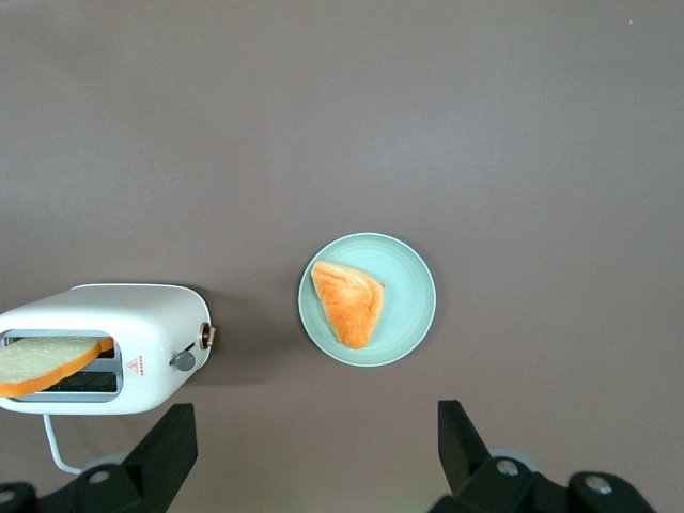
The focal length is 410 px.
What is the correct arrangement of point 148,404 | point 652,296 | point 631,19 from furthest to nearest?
point 652,296, point 631,19, point 148,404

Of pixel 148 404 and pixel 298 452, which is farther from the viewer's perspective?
pixel 298 452

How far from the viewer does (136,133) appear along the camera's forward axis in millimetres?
599

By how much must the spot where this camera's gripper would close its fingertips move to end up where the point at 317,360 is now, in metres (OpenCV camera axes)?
(-0.035, 0.107, 0.482)

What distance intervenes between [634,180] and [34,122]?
34.78 inches

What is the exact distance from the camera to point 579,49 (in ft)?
1.885

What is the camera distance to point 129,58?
587 millimetres

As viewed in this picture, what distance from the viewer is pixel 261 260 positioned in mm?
619

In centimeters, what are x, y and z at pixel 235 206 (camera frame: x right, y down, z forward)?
(-16.4, -7.5, 61.0)

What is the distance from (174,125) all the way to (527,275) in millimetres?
566

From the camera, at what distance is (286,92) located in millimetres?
589

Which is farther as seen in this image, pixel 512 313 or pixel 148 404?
pixel 512 313

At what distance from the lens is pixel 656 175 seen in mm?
594

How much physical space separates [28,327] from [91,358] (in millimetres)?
81

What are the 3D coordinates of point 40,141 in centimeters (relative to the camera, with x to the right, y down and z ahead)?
(-45.4, -17.2, 60.4)

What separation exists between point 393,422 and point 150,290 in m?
0.420

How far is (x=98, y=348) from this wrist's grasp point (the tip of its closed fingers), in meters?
0.435

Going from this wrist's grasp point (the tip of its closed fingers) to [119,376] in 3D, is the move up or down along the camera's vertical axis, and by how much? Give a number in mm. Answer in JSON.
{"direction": "down", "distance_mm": 86}

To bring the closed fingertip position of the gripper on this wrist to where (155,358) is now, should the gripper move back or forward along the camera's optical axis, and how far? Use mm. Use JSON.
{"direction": "forward", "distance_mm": 319}

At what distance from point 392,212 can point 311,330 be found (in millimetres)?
213

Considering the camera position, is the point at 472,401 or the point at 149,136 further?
the point at 472,401

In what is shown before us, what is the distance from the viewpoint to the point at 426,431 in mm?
648

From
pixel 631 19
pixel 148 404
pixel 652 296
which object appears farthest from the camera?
pixel 652 296

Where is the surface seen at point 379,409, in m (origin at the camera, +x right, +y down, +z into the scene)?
(0.052, 0.240, 0.645)

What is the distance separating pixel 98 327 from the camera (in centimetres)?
46.6

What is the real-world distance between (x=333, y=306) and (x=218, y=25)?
0.432 metres

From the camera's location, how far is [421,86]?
58.4 cm
